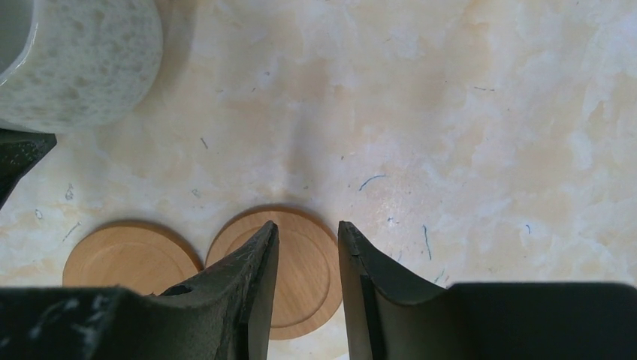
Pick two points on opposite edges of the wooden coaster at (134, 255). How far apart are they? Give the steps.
Physical size: about 8.0 cm
Edges: (72, 250), (201, 264)
Size in pixels = sqrt((201 - 72)^2 + (264 - 250)^2) = 130 px
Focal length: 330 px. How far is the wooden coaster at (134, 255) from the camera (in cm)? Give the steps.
Distance = focal length * physical size / size in pixels = 330 * 8.0 / 130 = 20.3 cm
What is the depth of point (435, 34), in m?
0.19
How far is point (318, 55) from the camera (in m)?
0.19
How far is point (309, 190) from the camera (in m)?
0.20
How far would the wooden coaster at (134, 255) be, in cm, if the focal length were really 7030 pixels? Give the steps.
Distance = focal length * physical size / size in pixels = 7030 * 8.0 / 130 = 432.6 cm
